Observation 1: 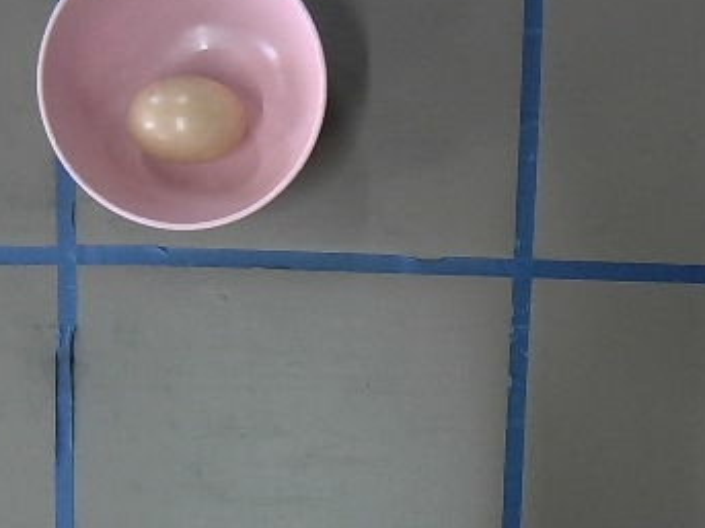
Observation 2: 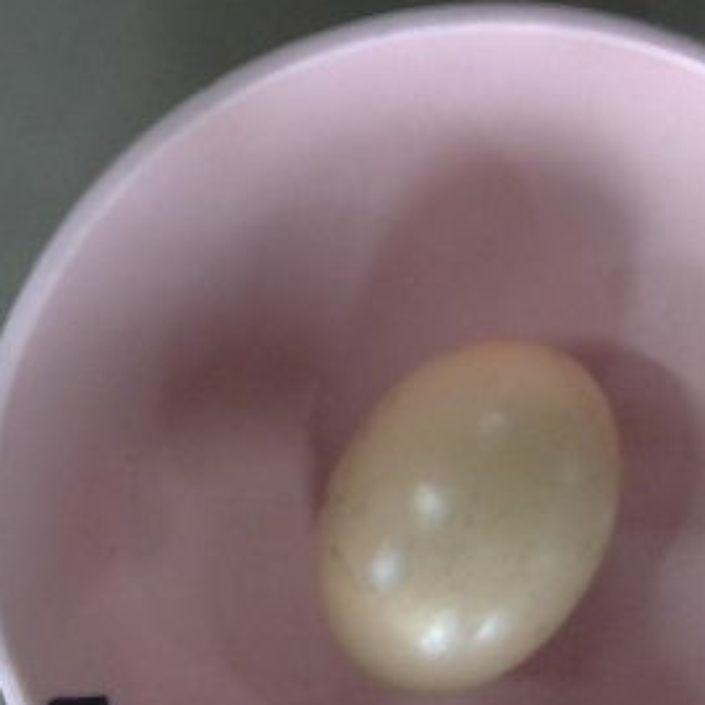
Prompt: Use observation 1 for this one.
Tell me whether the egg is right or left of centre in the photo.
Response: left

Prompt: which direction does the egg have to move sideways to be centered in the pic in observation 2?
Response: left

